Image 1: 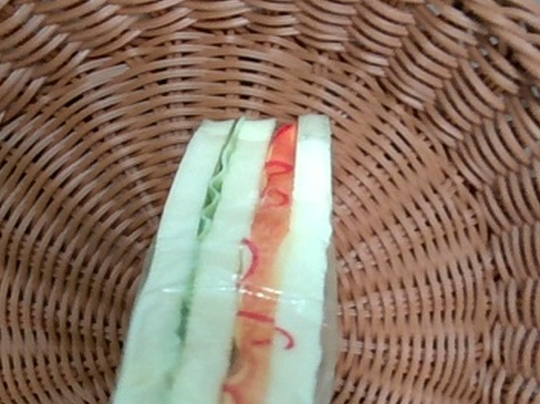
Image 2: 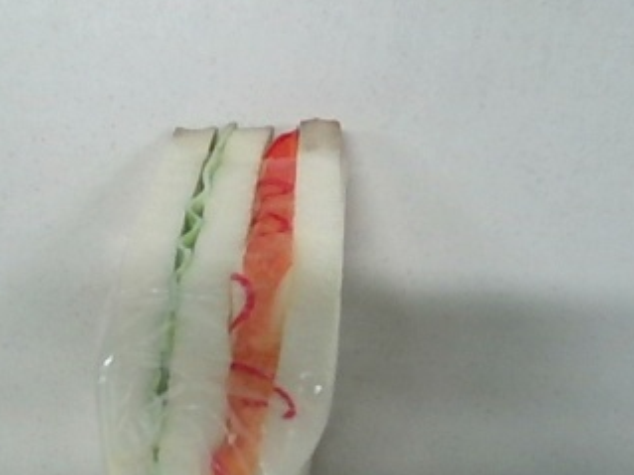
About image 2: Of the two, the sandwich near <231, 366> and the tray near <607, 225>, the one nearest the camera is the sandwich.
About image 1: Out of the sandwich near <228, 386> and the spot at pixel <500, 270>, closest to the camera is the sandwich near <228, 386>.
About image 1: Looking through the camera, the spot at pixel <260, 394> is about 0.137 m away.
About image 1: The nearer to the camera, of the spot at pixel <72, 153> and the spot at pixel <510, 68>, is the spot at pixel <510, 68>.
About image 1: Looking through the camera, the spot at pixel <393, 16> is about 0.202 m away.
